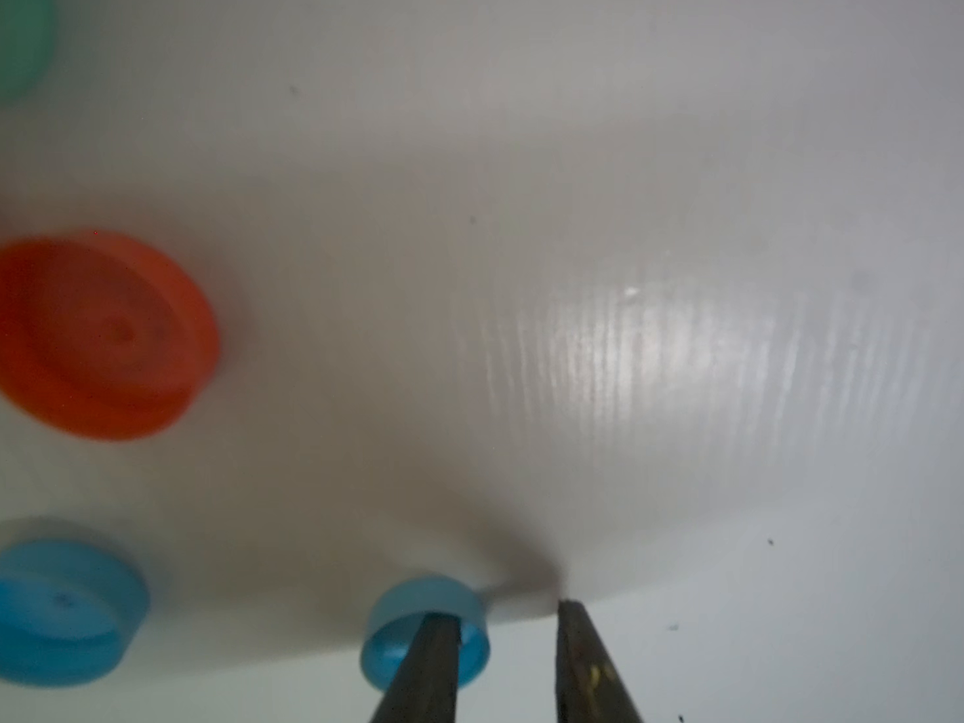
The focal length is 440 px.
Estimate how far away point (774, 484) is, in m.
0.093
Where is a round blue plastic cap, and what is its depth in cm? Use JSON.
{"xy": [44, 619], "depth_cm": 7.9}
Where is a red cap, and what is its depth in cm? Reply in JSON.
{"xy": [87, 323], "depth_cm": 6.0}
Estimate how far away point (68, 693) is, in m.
0.090
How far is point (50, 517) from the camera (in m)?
0.073
